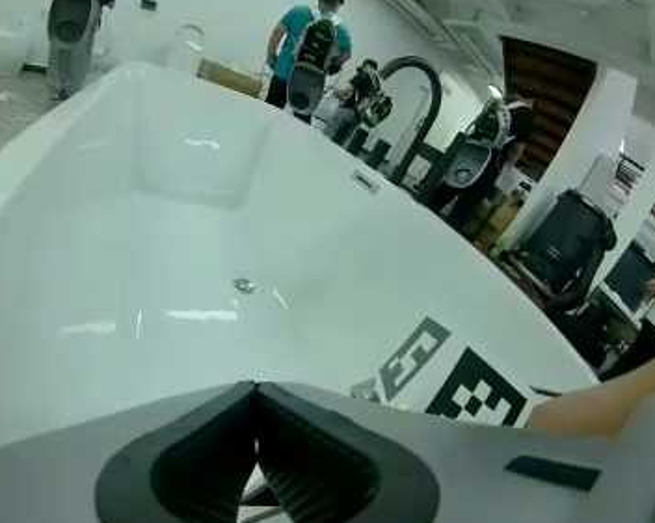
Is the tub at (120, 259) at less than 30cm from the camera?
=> No
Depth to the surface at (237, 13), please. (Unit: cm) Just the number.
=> 246.7
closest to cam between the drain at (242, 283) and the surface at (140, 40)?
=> drain at (242, 283)
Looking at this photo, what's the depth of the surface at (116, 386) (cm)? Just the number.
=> 39.5
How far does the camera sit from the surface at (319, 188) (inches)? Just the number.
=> 34.8
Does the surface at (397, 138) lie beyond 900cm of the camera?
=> No
